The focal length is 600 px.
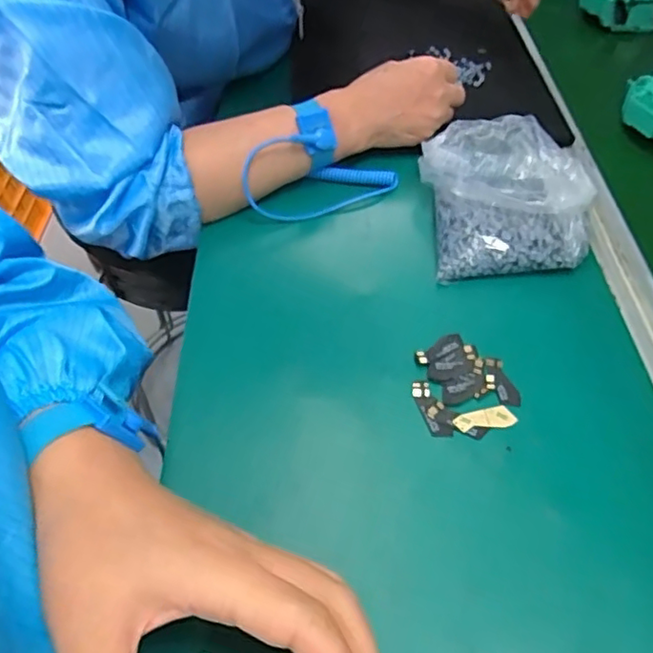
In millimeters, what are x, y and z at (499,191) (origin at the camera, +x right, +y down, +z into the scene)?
(127, -100, 433)

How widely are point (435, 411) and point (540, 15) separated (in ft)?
2.010

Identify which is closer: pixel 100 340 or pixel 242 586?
pixel 242 586

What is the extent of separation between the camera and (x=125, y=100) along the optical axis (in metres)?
0.398

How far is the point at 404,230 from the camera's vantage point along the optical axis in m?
0.503

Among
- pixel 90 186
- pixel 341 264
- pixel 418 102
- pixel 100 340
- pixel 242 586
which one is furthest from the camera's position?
pixel 341 264

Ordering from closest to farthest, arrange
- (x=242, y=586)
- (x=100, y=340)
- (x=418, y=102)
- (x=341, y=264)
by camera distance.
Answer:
(x=242, y=586), (x=100, y=340), (x=418, y=102), (x=341, y=264)

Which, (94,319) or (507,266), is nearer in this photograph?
(94,319)

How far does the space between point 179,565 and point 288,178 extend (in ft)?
1.117

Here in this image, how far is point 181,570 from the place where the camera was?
0.223m

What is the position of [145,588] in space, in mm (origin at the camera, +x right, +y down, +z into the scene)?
(-65, 94, 221)

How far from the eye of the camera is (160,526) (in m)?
0.238

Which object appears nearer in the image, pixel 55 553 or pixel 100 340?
pixel 55 553

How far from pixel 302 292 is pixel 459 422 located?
0.241m

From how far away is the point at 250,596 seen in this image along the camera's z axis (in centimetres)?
22.0

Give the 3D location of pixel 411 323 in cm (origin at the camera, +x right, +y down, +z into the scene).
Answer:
(7.4, -0.3, 51.8)

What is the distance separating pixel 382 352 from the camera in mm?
531

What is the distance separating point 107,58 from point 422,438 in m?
0.369

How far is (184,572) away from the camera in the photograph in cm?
22.3

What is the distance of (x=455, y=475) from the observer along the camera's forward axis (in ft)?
1.574

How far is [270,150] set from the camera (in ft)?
1.485

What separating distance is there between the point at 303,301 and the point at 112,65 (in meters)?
0.252

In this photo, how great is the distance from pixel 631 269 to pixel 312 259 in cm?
26.5
